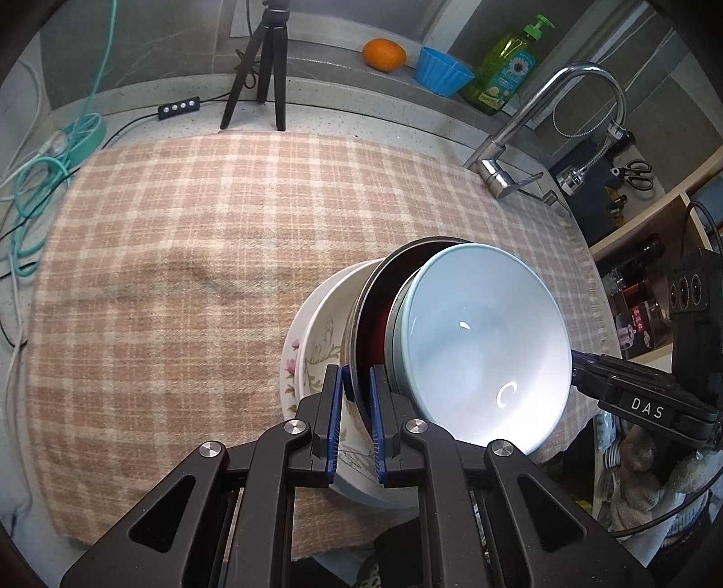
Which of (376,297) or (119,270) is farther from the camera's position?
(119,270)

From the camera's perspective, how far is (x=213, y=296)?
19.8cm

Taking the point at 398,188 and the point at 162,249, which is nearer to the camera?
the point at 162,249

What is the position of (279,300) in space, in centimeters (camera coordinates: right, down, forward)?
(-6.2, -0.1, 21.7)

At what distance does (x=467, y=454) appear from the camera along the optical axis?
7.0cm

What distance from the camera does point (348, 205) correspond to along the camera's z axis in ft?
0.898

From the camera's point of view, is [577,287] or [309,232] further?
[577,287]

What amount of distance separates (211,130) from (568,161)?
823 millimetres

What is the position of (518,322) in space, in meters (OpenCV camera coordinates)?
(0.095, 0.013, 0.143)

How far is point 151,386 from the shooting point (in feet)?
0.513

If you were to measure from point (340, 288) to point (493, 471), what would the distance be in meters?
0.141

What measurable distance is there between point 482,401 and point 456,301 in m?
0.055

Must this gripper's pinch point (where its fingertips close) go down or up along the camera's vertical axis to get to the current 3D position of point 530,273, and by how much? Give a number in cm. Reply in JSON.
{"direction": "up", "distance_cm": 5.1}

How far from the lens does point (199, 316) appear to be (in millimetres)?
190

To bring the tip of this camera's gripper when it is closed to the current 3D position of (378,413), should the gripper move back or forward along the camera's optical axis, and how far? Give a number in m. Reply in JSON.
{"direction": "back", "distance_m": 0.044}

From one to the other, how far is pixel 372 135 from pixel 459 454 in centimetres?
45.7

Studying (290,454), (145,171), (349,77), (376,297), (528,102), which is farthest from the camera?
(349,77)

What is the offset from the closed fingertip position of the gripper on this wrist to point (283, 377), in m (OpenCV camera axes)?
(-0.047, 0.015, 0.041)

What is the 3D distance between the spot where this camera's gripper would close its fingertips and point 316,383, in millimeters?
47

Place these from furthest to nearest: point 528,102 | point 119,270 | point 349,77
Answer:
point 349,77
point 528,102
point 119,270

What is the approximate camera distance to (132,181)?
0.656 feet

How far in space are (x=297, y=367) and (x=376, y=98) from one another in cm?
45.2

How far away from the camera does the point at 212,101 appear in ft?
1.038

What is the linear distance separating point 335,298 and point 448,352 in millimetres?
80

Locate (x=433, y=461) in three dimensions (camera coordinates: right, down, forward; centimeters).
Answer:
(2.0, 4.2, 6.3)

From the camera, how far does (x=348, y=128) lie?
386 millimetres

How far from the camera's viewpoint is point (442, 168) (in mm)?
367
